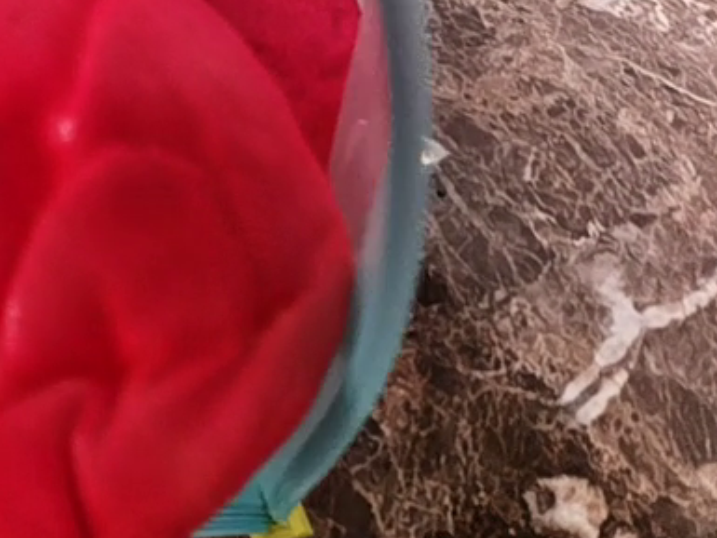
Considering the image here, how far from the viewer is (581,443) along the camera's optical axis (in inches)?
4.65

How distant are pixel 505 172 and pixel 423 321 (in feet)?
0.145

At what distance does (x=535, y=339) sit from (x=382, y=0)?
11.2cm

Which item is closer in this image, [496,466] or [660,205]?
[496,466]

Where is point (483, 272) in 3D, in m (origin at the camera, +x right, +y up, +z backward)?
(0.027, -0.001, -0.137)

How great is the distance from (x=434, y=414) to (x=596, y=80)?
0.105 meters

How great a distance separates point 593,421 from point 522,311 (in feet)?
0.091

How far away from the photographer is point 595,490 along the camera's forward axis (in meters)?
0.114

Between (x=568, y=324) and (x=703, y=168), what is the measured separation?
62 millimetres

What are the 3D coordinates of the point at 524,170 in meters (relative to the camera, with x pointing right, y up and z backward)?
(0.040, 0.023, -0.150)

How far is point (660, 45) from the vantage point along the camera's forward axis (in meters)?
0.174

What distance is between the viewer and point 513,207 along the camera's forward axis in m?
0.145

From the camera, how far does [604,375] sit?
12.5 centimetres

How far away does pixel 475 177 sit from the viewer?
149 mm

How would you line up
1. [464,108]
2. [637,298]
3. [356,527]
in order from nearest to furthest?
[356,527] → [637,298] → [464,108]

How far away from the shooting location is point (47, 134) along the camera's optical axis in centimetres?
4.4

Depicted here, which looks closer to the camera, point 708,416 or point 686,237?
point 708,416

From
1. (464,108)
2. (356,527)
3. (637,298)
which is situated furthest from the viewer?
(464,108)

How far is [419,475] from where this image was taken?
116 mm

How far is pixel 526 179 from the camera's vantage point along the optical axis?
5.87 inches

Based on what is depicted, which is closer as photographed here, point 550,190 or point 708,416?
point 708,416

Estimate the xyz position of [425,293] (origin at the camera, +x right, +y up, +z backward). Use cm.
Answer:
(1.4, -0.5, -13.5)
